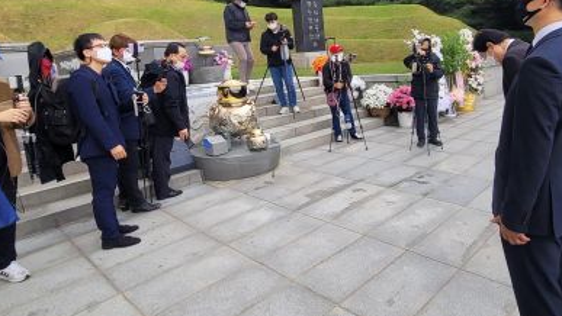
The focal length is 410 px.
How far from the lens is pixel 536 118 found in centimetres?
157

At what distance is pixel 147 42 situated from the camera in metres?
10.7

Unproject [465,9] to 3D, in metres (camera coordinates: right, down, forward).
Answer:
(12.59, -10.13, 25.58)

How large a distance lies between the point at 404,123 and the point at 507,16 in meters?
22.0

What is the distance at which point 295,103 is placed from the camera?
8163 mm

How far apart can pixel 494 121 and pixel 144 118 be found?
7.30 metres

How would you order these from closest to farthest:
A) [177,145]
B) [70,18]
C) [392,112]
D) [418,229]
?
[418,229] < [177,145] < [392,112] < [70,18]

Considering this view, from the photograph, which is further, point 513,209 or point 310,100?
point 310,100

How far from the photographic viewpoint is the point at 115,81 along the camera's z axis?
445 cm

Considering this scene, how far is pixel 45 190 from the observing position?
498cm

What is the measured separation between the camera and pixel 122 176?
4848 mm

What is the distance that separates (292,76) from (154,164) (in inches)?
174

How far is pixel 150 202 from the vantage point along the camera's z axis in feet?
17.1

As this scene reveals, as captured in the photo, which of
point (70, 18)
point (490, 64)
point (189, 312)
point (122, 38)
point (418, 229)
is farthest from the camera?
point (70, 18)

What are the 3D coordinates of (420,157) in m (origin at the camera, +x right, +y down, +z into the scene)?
(2.24, -0.02, 6.28)

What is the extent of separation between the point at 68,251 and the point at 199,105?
367 cm

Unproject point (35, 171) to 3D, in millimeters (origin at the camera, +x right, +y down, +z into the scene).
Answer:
(-2234, 101, 4024)

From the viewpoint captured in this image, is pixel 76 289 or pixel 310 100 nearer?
pixel 76 289

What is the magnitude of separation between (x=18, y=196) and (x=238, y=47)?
17.0 feet

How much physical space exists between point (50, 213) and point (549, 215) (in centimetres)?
470

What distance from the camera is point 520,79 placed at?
1616 millimetres

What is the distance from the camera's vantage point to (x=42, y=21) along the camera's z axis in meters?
15.5
